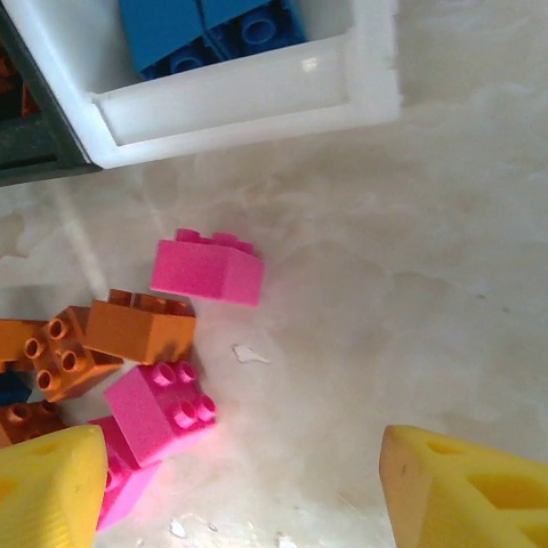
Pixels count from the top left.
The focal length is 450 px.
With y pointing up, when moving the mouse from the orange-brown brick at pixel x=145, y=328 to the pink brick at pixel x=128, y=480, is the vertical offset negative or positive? negative
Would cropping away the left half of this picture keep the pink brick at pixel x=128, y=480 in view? no
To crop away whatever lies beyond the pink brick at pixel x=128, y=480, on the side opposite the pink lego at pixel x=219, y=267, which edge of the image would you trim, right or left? left
